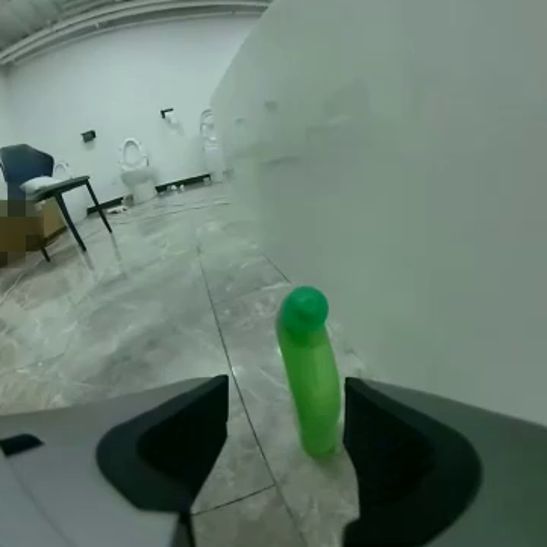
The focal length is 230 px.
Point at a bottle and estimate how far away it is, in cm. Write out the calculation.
Pixel: (309, 373)
Edges: (286, 376), (337, 368)
Size in the image = sqrt((337 - 286)**2 + (376 - 368)**2) = 52 px
Physical size ~ 4.4 cm
Depth = focal length * physical size / size in the image = 230 * 4.4 / 52 = 19.5 cm
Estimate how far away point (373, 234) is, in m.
0.263
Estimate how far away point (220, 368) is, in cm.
39.1
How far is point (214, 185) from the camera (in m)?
2.701
